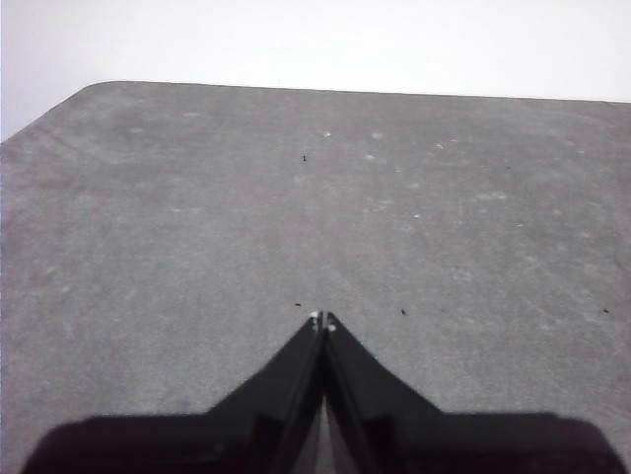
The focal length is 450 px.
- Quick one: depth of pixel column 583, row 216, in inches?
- Around 17.3 inches.
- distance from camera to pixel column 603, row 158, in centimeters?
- Close to 56.6 centimeters.
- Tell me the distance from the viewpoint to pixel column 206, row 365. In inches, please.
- The depth is 10.5 inches.
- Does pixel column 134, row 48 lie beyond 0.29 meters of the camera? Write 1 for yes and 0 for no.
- 1
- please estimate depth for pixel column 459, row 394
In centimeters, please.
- Approximately 25.8 centimeters.
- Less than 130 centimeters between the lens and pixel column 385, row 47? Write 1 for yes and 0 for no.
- 1
